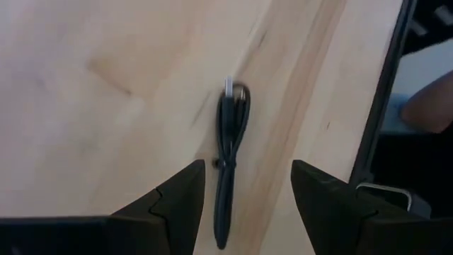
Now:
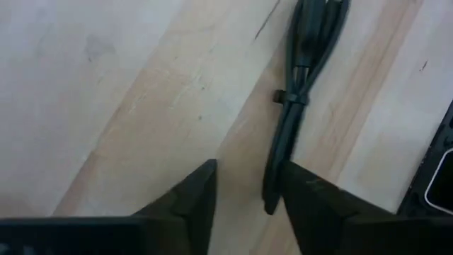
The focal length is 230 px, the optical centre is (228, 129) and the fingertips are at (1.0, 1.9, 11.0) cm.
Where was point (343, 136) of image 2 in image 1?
[270, 184]
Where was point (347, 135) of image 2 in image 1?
[273, 183]
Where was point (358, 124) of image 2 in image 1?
[280, 175]
